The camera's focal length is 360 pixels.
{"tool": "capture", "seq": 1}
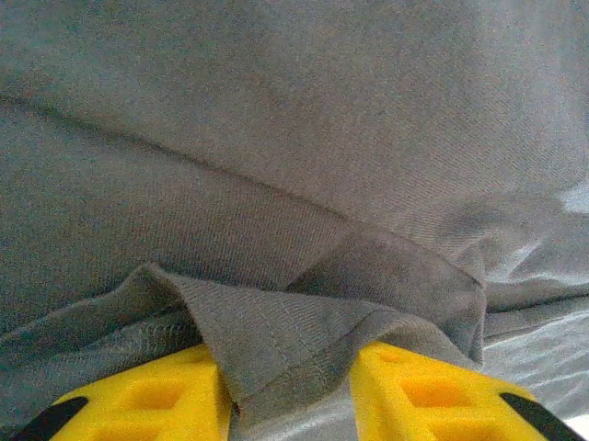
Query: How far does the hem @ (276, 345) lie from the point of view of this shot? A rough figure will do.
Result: It's roughly 3 in from the lens.
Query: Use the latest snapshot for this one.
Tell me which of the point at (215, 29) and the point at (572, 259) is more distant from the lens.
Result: That's the point at (572, 259).
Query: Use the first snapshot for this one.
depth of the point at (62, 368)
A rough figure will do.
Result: Roughly 3 in.
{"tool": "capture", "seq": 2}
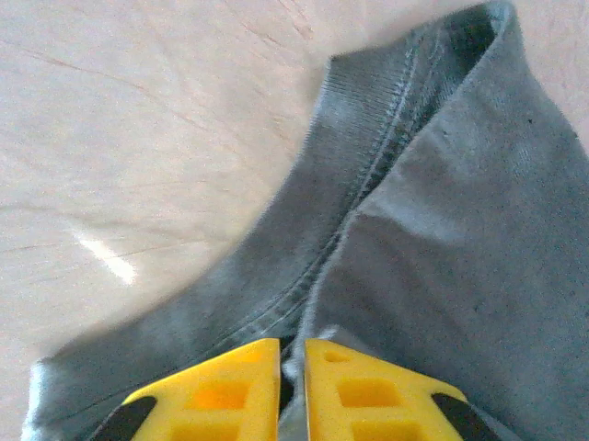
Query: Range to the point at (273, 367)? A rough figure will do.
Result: About 3 in from the camera.
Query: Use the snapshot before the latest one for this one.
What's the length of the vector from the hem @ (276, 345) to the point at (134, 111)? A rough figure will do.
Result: 2 in or so.
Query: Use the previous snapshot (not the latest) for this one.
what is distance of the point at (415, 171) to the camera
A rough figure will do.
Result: 4 in from the camera.
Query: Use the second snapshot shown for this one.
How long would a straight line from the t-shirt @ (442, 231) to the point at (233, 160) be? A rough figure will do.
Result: Just about 3 in.
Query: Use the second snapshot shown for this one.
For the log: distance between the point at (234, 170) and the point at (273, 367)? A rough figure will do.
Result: It comes to 3 in.
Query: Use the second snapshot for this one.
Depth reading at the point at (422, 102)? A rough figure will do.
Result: About 5 in from the camera.
